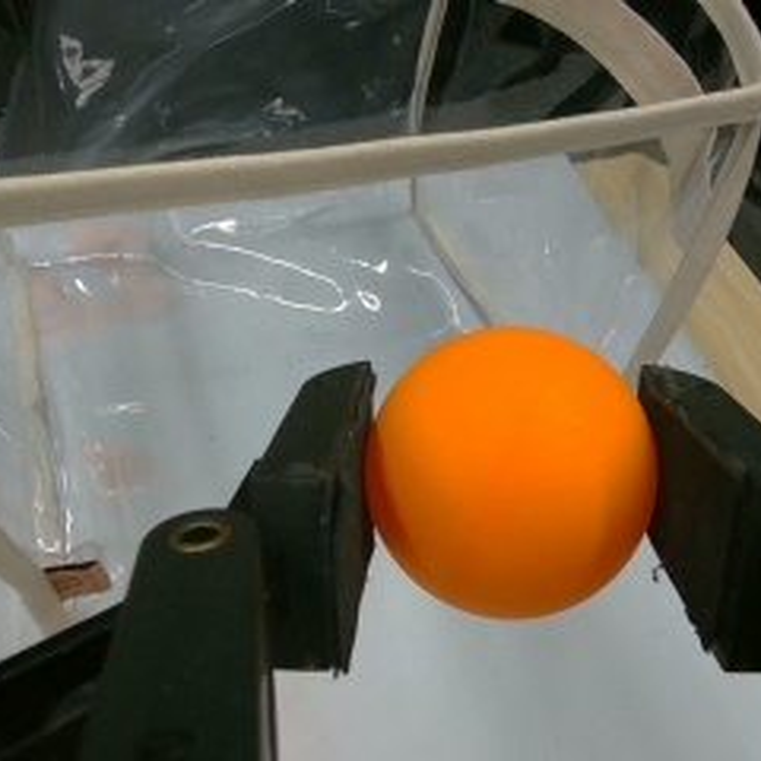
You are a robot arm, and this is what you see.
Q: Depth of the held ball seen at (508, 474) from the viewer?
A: Approx. 8 cm
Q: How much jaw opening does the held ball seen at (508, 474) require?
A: Approx. 4 cm
